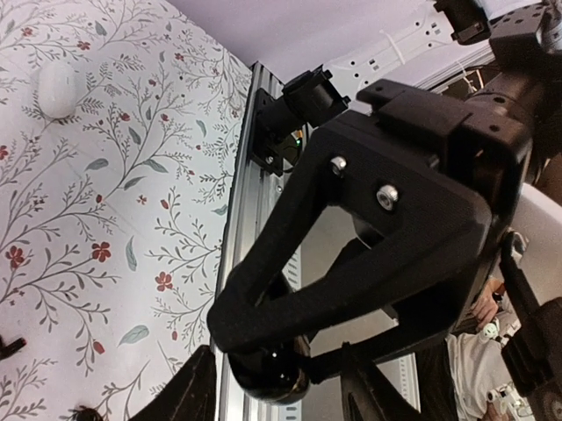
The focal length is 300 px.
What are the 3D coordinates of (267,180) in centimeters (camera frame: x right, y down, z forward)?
(-1.6, -3.9, 44.6)

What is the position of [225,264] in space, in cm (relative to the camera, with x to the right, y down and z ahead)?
(-5.7, 6.2, 31.5)

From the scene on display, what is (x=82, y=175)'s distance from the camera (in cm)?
22.6

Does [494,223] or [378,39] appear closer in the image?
[494,223]

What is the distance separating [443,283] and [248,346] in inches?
2.99

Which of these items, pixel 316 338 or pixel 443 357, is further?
pixel 443 357

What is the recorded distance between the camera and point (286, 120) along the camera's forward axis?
0.463m

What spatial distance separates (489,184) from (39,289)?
0.258 meters

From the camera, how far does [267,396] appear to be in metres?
0.081

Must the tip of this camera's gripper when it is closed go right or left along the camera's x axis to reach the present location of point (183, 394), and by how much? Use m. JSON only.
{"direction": "left", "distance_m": 0.024}

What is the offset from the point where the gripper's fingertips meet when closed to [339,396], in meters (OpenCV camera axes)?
(0.085, 0.212, 0.262)

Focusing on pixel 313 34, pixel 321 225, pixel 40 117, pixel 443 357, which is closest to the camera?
pixel 40 117

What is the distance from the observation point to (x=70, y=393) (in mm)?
145

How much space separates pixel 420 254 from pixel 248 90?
0.529 meters

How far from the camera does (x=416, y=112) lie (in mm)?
82

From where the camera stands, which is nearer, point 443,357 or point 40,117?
point 40,117

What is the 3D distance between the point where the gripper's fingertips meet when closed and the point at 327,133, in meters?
0.078

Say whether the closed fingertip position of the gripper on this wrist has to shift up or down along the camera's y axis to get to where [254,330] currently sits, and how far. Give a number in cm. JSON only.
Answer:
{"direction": "up", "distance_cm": 1.9}

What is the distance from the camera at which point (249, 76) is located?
0.556 metres

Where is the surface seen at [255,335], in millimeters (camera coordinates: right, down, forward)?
(-6, 34, 74)

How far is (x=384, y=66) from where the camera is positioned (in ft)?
1.213

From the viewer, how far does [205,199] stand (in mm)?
333

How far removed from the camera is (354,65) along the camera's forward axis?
38.0cm

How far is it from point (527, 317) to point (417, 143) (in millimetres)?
65

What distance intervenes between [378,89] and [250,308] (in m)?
0.086

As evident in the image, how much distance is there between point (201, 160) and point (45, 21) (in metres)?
0.272

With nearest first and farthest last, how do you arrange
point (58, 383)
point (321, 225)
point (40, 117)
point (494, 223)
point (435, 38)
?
point (494, 223)
point (58, 383)
point (40, 117)
point (435, 38)
point (321, 225)
